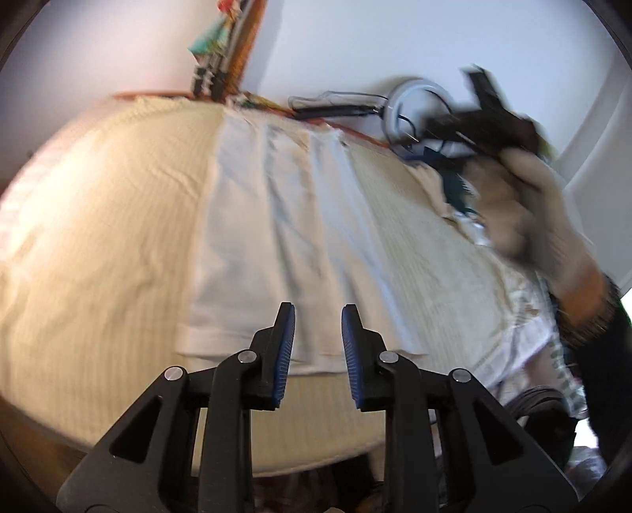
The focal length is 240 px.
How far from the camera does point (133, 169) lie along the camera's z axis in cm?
22.5

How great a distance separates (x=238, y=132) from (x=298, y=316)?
306 millimetres

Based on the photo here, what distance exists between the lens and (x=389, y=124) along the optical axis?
540mm

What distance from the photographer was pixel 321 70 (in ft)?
1.504

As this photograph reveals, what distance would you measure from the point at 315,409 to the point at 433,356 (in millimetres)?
147

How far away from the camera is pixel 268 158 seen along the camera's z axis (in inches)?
13.10

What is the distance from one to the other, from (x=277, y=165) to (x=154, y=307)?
0.821 ft

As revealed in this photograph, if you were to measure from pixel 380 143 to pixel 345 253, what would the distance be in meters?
0.473

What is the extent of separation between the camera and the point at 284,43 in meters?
0.392

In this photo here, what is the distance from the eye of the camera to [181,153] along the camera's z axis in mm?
273

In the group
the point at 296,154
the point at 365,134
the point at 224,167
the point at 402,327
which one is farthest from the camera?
the point at 365,134

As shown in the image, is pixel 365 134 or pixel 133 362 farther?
pixel 365 134

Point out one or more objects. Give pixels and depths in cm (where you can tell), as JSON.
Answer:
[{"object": "striped cream bed cover", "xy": [99, 221]}, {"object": "pale white garment", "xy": [277, 221], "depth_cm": 25.6}]

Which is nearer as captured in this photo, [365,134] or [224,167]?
[224,167]

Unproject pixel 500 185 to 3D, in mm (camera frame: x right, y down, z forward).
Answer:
(158, -57, 161)

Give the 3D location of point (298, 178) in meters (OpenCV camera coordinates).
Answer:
(-0.026, -0.101, 0.324)

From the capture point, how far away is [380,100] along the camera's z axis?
1.751ft

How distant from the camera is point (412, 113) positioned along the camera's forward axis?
57.2 centimetres
